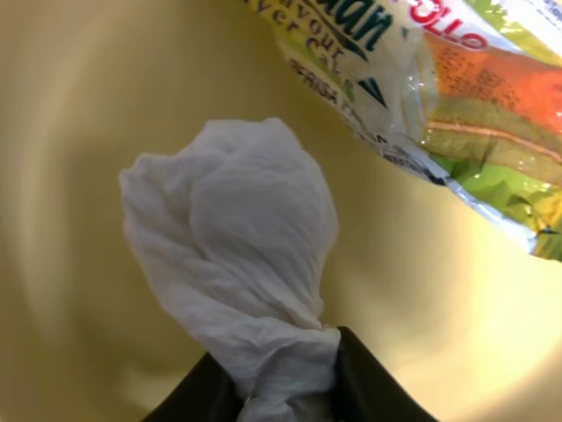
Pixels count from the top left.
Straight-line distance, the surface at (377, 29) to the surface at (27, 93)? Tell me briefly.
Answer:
That's roughly 0.079 metres.
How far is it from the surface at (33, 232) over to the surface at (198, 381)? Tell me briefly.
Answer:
Somewhere around 0.050 metres.
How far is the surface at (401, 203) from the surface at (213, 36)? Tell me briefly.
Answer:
Looks like 0.066 metres.
